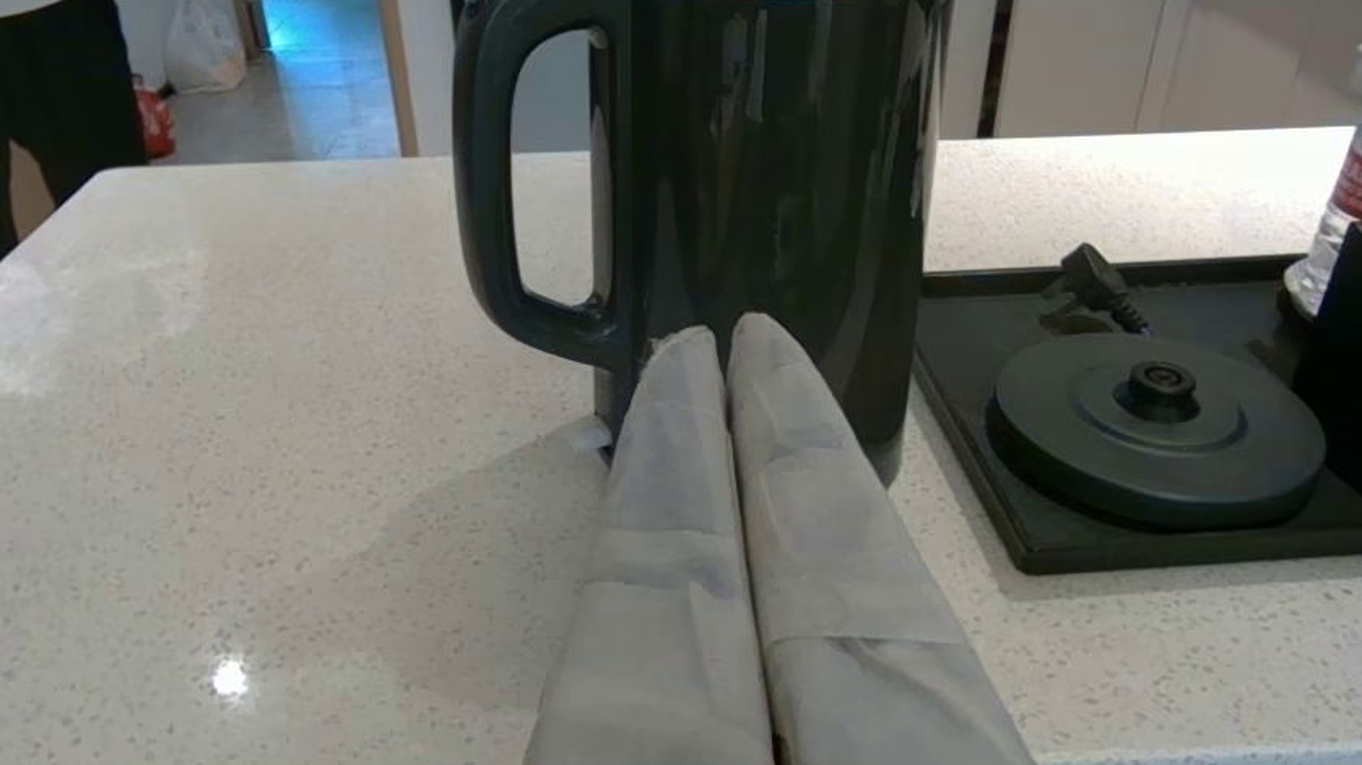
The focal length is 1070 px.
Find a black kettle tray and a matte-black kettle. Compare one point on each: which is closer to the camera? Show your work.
Black kettle tray: at (1205, 298), depth ≈ 61.6 cm
Matte-black kettle: at (764, 13), depth ≈ 33.8 cm
Comparison: 33.8 < 61.6
Closer: matte-black kettle
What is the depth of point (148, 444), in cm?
53.1
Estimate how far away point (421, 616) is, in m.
0.42
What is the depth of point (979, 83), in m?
2.13
